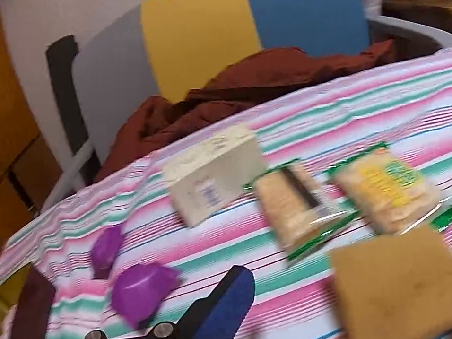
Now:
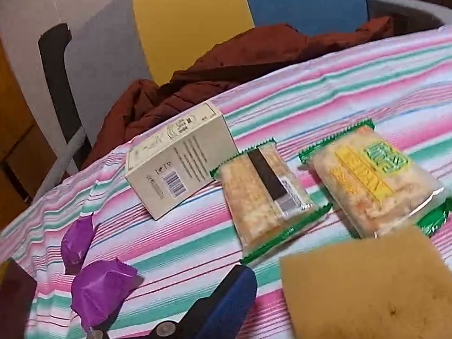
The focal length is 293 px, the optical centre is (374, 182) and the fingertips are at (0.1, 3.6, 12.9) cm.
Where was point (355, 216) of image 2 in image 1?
[379, 220]
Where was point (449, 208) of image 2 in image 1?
out of view
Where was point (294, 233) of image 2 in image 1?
[329, 235]
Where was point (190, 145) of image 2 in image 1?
[226, 162]
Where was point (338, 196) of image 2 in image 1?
[363, 205]
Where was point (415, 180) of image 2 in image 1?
[425, 192]
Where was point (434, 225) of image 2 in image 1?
[443, 226]
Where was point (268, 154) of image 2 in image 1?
[298, 171]
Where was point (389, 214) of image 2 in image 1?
[407, 218]
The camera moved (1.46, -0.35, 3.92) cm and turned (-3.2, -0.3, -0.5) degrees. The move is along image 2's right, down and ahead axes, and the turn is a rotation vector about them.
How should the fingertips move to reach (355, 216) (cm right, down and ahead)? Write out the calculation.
In image 1: (379, 220)
Lens distortion: small
Without the rotation = (379, 220) rotated by (3.2, 0.3, 0.5) degrees = (380, 204)
Parallax in x = 380 - 355 = 25 px
Pixels from centre = 380 - 374 = 6 px
Depth = (focal length * move right - pixels from centre * move ahead) / parallax = (293 * 1.46 - 6 * 3.92) / 25 = (427.78 - 23.52) / 25 = 404.26 / 25 = 16.2 cm
Right of the camera = (x - centre x) * depth / focal length = (355 - 374) * 16.2 / 293 = -1.1 cm
Down from the camera = (y - centre y) * depth / focal length = (216 - 182) * 16.2 / 293 = 1.9 cm
Offset = (right, down, depth) - fingertips = (-1.1, 1.9, 16.2) - (0.1, 3.6, 12.9) = (-1.2, -1.7, 3.3) cm
Between the fingers? no
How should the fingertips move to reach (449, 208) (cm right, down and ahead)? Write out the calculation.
In image 1: out of view, so can't triangulate
Estimated depth: about 15.1 cm
Right of the camera = (x - centre x) * depth / focal length = (449 - 374) * 15.1 / 293 = 3.9 cm
Down from the camera = (y - centre y) * depth / focal length = (208 - 182) * 15.1 / 293 = 1.3 cm
Offset = (right, down, depth) - fingertips = (3.9, 1.3, 15.1) - (0.1, 3.6, 12.9) = (3.8, -2.3, 2.2) cm
Between the fingers? no
